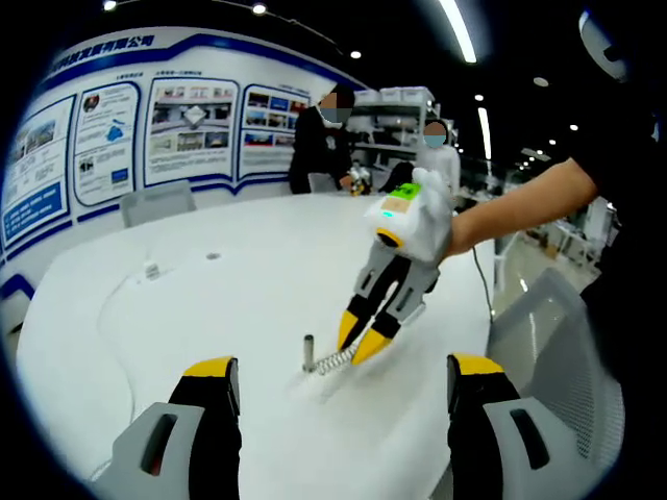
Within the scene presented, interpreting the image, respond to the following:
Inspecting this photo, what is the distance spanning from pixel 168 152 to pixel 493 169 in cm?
519.9

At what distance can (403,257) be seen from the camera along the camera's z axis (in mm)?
225

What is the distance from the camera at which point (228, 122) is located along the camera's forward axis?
1.741 meters

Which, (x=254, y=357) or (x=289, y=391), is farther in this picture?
(x=254, y=357)

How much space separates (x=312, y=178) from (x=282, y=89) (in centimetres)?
158.0

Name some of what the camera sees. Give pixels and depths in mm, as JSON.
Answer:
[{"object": "spring", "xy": [334, 360], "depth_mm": 221}]

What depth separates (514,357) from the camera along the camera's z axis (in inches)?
9.49

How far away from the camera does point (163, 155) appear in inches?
53.68

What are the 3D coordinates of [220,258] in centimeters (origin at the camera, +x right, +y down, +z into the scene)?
(-29.4, 1.0, 49.1)

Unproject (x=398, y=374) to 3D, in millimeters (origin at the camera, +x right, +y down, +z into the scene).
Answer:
(78, 156, 251)

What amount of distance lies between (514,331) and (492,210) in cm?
23.5

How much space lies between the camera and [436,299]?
16.51 inches

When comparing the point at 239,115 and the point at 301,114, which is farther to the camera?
the point at 239,115

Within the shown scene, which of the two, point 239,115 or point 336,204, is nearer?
point 336,204

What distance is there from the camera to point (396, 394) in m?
0.222

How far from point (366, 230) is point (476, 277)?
0.424 metres

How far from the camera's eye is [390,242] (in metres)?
0.191

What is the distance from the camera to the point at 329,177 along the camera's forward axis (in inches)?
61.94
